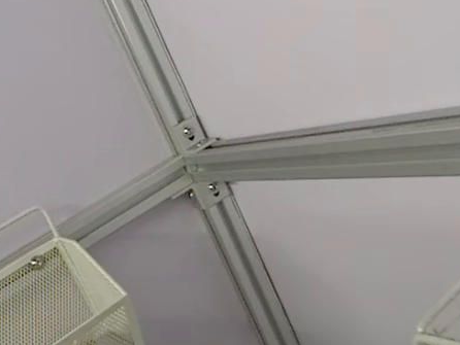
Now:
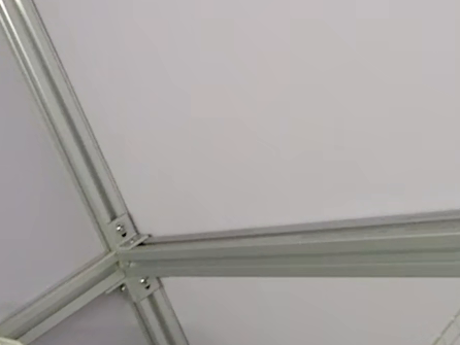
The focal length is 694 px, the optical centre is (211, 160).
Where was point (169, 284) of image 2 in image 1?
[239, 190]
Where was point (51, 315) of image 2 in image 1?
[113, 218]
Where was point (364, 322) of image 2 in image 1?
[445, 231]
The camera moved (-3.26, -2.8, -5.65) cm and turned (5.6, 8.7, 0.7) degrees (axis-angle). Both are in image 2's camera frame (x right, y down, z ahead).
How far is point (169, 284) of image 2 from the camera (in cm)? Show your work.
Same point in image 1: (239, 190)
Lens distortion: small, but non-square pixels can throw off triangulation
Estimated depth ~ 77.3 cm
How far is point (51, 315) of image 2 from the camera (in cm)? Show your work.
Same point in image 1: (113, 218)
Lens distortion: small, but non-square pixels can throw off triangulation
Estimated depth ~ 72.8 cm
